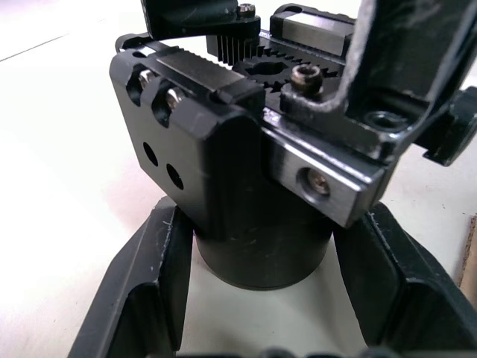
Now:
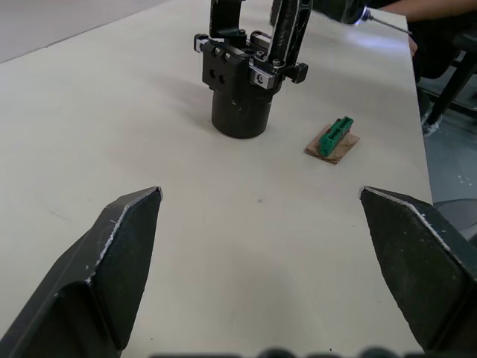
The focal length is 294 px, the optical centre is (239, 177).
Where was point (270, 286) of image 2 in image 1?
out of view
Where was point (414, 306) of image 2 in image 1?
on the gripper
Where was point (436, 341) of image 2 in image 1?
on the gripper
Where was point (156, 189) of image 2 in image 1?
on the gripper
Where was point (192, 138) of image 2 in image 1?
hidden
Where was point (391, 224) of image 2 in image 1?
on the gripper
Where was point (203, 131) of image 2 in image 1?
hidden
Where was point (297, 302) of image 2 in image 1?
out of view
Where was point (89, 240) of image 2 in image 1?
on the gripper
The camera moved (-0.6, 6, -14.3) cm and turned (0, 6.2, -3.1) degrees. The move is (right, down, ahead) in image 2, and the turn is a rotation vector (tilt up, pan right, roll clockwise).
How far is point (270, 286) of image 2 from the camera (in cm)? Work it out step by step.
Match in image 1: out of view, so can't triangulate
Depth ~ 14.5 cm
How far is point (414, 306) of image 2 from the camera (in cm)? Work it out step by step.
Match in image 1: it moves with the camera, so can't triangulate
Depth ~ 7.1 cm
